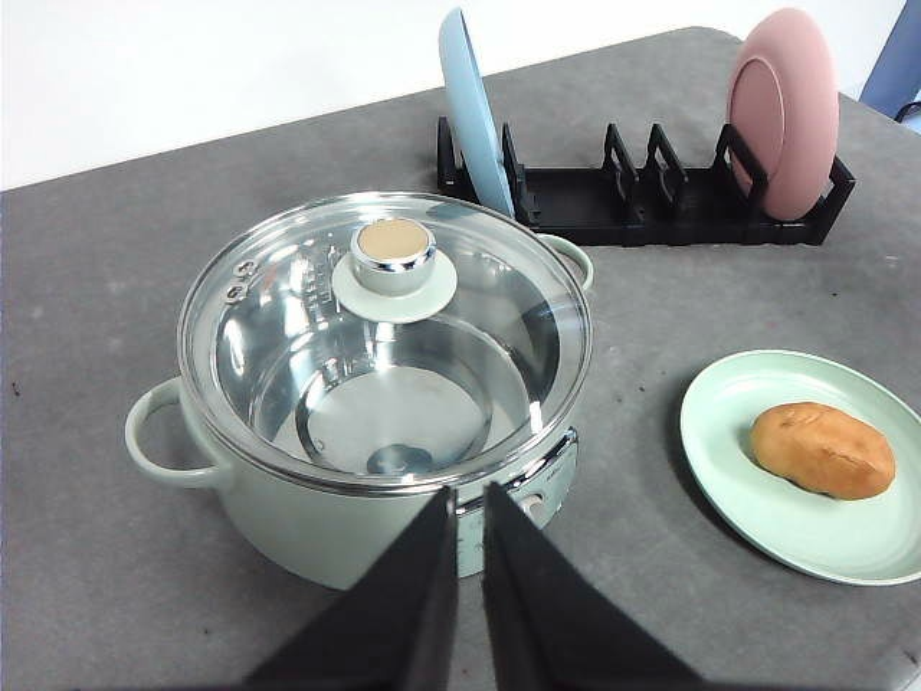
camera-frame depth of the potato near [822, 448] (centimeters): 46.1
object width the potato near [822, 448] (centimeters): 6.3
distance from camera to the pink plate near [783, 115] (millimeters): 600
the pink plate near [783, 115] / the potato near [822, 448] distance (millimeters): 316
